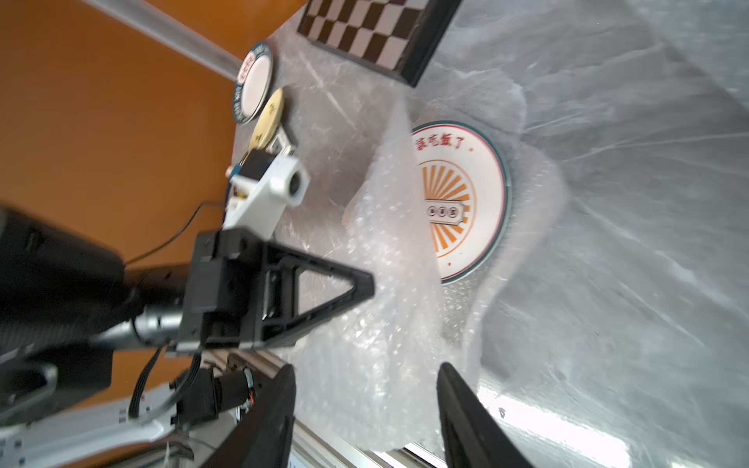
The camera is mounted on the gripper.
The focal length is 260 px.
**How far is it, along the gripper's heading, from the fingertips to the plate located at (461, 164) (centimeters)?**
24.6 centimeters.

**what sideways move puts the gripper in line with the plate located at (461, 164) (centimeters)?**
Right 10.8 centimeters.

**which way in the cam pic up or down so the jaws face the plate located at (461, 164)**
Up.

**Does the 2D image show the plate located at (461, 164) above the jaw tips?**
Yes.

